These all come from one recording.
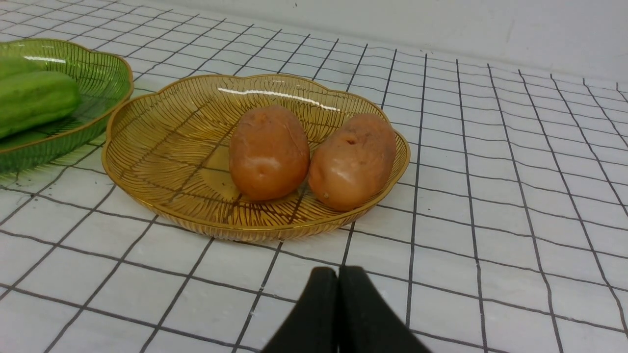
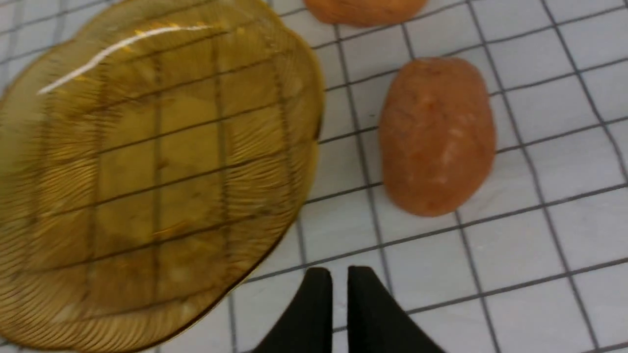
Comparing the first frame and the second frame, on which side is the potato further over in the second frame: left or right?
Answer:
Right
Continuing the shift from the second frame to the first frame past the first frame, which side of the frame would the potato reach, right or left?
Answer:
Left
